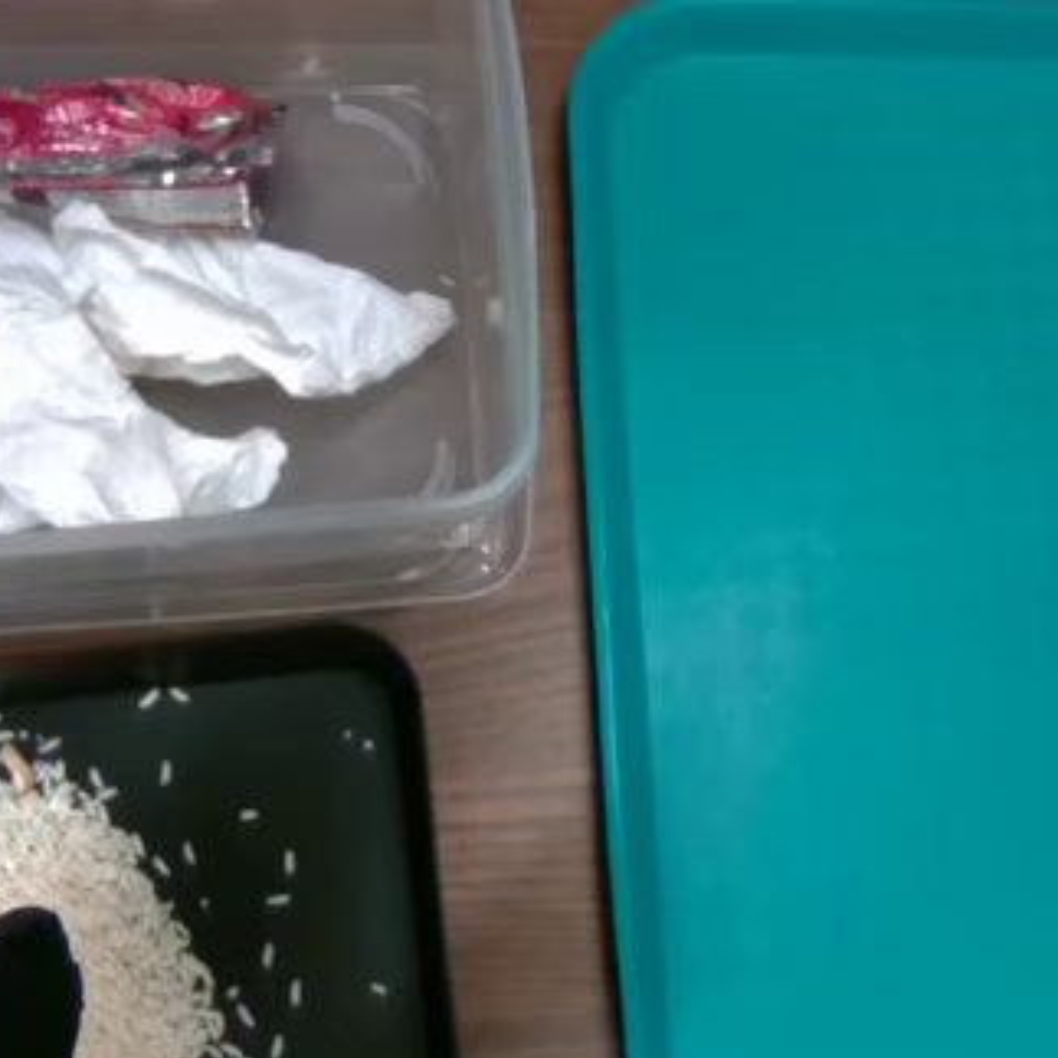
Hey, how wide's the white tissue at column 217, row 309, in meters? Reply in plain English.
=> The estimated width of the white tissue at column 217, row 309 is 0.042 meters.
